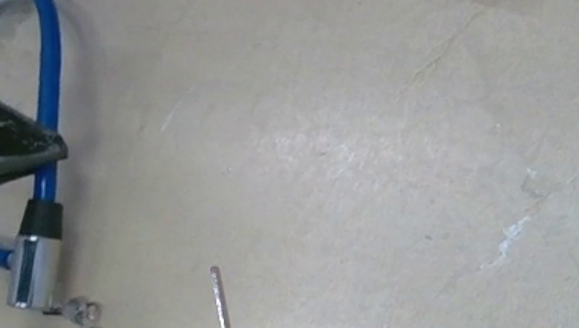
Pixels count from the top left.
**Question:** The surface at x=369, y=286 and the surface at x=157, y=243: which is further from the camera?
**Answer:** surface at x=157, y=243

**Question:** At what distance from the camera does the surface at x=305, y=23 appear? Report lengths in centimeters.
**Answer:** 38.0

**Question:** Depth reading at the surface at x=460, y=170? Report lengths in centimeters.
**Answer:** 31.1

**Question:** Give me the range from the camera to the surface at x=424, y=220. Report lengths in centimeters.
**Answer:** 30.8

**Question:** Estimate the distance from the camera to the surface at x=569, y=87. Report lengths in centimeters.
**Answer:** 30.6

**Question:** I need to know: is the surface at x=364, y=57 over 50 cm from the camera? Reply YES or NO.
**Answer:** NO

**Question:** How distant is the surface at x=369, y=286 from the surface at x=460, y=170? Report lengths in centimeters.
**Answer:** 6.8

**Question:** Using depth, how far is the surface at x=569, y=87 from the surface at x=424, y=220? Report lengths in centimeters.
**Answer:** 8.6

